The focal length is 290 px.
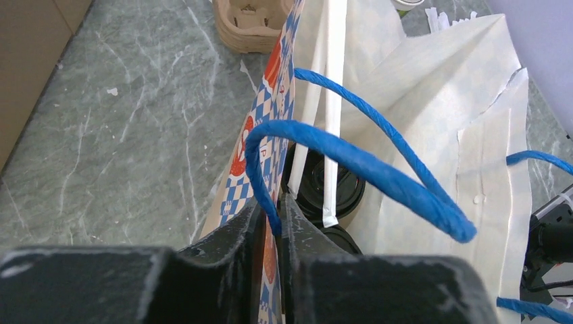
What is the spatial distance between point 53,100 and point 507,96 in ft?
1.486

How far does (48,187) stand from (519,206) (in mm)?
433

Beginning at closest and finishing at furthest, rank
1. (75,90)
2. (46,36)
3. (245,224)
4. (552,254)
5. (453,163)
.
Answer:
1. (245,224)
2. (453,163)
3. (46,36)
4. (75,90)
5. (552,254)

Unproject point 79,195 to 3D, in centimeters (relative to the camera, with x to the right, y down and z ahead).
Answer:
(-23.7, 3.6, 33.2)

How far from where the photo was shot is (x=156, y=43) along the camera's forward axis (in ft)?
1.331

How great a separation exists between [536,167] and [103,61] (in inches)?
30.12

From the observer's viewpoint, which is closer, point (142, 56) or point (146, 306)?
point (146, 306)

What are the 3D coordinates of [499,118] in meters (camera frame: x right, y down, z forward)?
(0.134, -0.029, 0.181)

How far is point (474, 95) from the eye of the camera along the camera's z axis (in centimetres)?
19.9

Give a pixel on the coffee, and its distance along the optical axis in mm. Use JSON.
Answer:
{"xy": [310, 185], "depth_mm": 277}

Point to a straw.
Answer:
(333, 108)

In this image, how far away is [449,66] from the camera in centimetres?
21.5

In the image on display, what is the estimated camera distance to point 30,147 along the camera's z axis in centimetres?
33.0

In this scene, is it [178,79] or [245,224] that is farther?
[178,79]

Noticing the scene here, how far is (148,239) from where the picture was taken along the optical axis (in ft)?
1.120

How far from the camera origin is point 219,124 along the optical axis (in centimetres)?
40.2

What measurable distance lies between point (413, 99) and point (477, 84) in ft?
0.170

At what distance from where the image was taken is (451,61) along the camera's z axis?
0.213 m

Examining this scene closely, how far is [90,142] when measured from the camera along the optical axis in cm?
35.0
